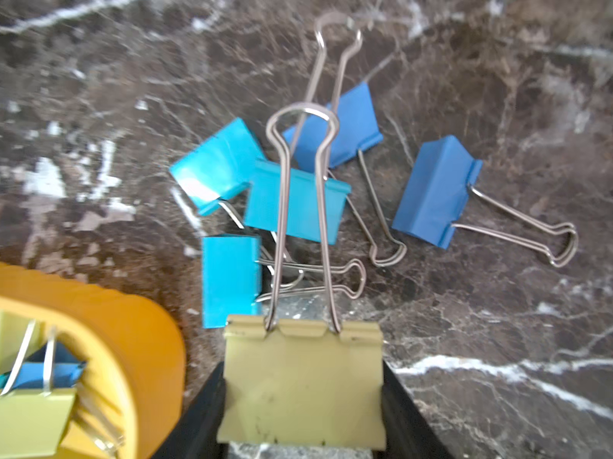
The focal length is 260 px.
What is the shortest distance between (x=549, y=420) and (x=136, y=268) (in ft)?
0.907

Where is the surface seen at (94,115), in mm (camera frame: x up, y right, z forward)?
(75, -150, 175)

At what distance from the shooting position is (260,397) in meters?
0.077

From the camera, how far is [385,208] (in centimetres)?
16.2

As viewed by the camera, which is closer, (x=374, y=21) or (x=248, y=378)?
(x=248, y=378)

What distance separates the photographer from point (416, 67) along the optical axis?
157 millimetres

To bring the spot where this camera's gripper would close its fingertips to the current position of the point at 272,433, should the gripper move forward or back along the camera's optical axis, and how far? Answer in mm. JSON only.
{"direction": "back", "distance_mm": 19}

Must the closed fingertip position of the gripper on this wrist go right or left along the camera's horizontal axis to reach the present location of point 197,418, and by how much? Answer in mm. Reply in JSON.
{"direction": "left", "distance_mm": 25}

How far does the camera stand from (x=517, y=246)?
0.156m

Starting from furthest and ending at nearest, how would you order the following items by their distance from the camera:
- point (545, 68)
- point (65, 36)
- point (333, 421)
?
point (65, 36), point (545, 68), point (333, 421)

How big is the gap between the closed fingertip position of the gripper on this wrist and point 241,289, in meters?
0.067

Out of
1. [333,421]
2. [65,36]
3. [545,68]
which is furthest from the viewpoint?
[65,36]

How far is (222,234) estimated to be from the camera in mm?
170

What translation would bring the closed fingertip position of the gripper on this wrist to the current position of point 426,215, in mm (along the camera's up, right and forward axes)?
(58, 67, 43)

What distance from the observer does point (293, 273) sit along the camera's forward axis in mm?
167

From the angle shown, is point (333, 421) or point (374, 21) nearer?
point (333, 421)

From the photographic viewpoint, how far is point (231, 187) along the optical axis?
150 millimetres

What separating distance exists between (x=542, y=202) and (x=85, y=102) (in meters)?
0.301

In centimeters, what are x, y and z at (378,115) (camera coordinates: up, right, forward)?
(6.5, 4.3, 16.0)

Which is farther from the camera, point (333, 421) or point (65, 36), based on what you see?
point (65, 36)

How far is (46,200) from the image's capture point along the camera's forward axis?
0.592 ft

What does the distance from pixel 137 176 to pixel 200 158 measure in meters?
0.063

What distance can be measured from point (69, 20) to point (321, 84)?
0.606 feet

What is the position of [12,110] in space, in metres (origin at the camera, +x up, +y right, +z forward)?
(0.082, -0.218, 0.180)

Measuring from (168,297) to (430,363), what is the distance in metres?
0.176

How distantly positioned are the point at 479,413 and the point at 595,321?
82 mm

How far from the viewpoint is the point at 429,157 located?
144 mm
